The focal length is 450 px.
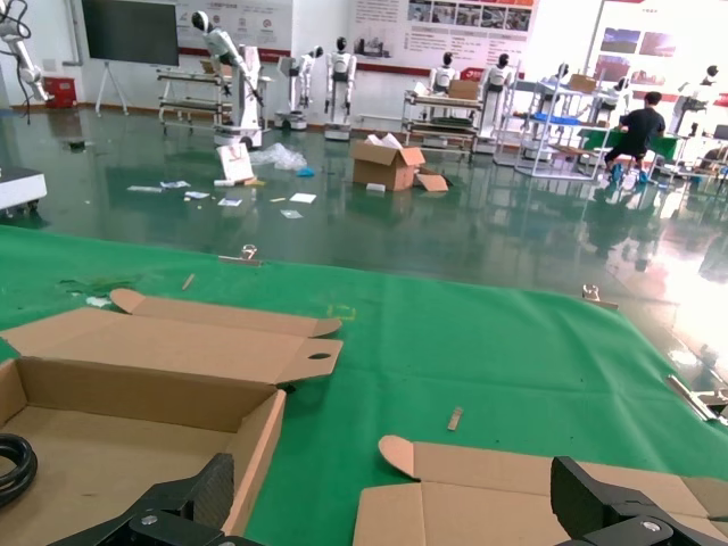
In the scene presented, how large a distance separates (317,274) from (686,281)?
3.538m

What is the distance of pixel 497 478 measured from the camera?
0.374 meters

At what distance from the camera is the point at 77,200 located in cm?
331.9

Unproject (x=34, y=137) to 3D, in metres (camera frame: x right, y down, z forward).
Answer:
(-3.653, -1.531, 4.850)

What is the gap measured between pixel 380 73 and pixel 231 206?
3.922 metres

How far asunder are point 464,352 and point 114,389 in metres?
0.385

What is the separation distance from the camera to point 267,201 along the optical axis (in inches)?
146.60

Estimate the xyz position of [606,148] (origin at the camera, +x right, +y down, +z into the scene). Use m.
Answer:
(2.970, -1.576, 5.460)

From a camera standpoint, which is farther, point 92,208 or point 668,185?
point 668,185

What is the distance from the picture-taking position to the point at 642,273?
331.8cm

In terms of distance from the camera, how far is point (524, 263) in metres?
3.172

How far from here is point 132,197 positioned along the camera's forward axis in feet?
11.432

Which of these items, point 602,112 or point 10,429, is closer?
point 10,429

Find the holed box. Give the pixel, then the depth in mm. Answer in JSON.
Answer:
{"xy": [147, 375], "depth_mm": 392}

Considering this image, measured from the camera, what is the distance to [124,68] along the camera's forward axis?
20.907ft

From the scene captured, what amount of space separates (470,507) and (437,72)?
662.9 cm

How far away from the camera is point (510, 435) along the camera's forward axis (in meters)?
0.431

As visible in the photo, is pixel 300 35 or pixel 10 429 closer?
pixel 10 429
